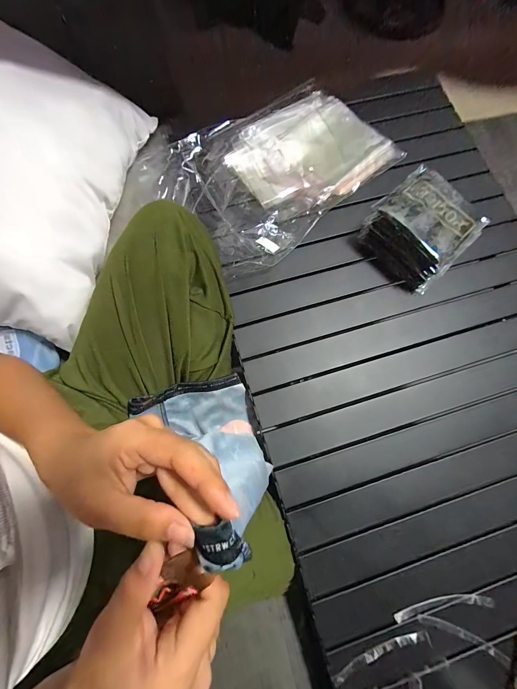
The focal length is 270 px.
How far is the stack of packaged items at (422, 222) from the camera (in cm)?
47.0
